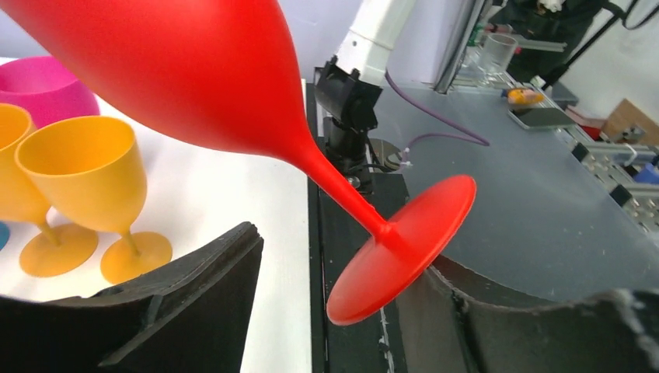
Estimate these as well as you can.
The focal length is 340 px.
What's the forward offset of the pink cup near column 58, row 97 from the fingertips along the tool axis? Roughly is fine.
8 inches
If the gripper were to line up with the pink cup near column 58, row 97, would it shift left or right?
left
